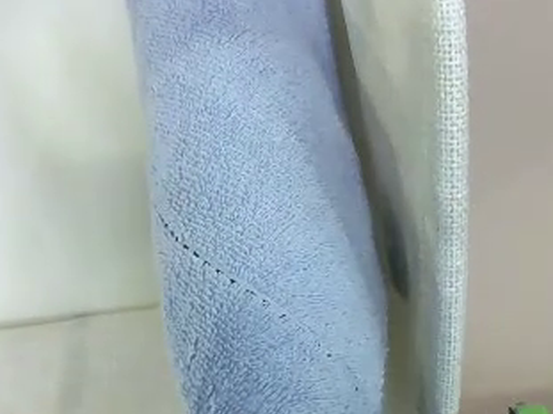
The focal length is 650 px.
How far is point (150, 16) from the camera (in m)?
0.192
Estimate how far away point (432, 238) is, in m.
0.157
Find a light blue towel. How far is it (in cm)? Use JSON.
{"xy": [260, 217], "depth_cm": 16.6}
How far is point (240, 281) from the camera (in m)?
0.163
